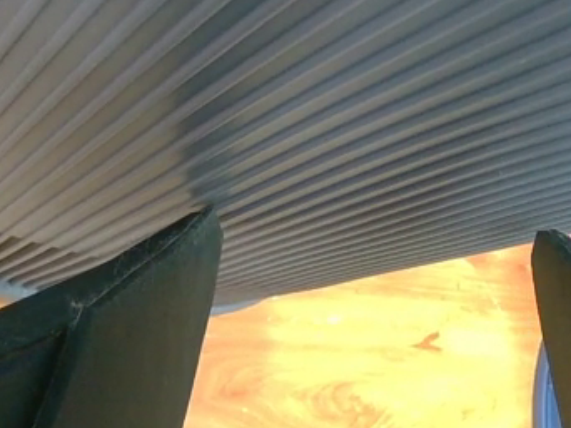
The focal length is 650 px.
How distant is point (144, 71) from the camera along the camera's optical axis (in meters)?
0.11

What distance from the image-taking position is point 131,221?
180 mm

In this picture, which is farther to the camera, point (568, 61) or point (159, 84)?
point (159, 84)

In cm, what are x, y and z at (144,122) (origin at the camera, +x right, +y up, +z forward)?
(-2.7, 1.8, 12.9)

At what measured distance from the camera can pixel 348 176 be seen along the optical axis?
0.14m

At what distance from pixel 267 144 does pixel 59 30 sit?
42mm

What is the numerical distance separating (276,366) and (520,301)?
20.7cm

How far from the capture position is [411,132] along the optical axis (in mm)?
117

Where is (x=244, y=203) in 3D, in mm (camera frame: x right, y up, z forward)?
(-9, 3, 155)

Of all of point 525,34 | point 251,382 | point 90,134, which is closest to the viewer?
point 525,34

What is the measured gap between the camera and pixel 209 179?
0.15 meters

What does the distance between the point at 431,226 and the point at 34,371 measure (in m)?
0.10

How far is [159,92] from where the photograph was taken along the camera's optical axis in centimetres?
11.9

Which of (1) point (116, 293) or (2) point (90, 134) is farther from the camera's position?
(2) point (90, 134)

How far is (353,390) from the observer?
372mm

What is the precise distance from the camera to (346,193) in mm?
144

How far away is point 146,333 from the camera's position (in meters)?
0.11

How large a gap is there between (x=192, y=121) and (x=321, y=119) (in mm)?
25

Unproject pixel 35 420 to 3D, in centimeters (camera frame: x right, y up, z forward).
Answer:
(-2.7, -2.3, 7.9)

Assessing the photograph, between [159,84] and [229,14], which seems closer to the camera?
[229,14]

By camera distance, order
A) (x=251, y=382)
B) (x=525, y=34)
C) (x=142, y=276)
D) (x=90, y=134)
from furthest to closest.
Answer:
(x=251, y=382)
(x=90, y=134)
(x=142, y=276)
(x=525, y=34)

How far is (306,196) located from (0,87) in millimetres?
65

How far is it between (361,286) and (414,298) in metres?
0.04
